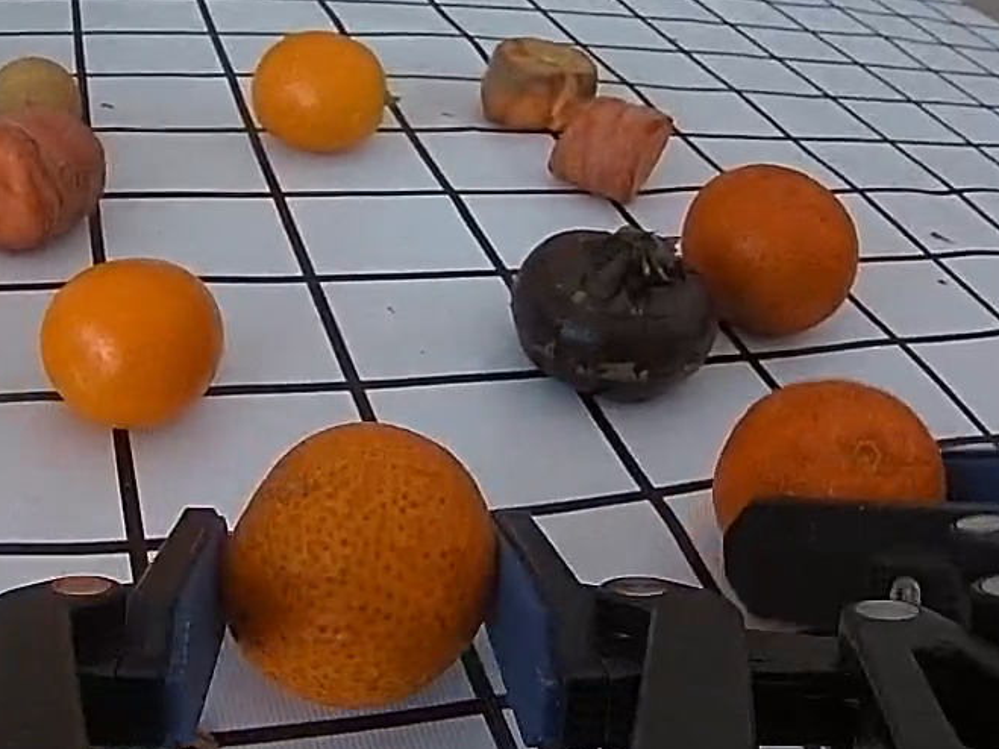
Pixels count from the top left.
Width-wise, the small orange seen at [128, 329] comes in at 3.2 cm.
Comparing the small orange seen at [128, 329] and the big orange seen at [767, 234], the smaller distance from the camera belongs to the small orange.
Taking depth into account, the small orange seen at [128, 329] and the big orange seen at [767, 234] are 14.1 cm apart.
